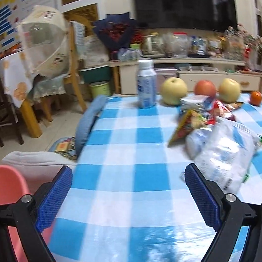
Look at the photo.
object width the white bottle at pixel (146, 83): 53 mm
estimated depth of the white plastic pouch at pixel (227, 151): 196 mm
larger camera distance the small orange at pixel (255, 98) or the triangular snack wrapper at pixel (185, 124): the small orange
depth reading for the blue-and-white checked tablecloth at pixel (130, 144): 304 mm
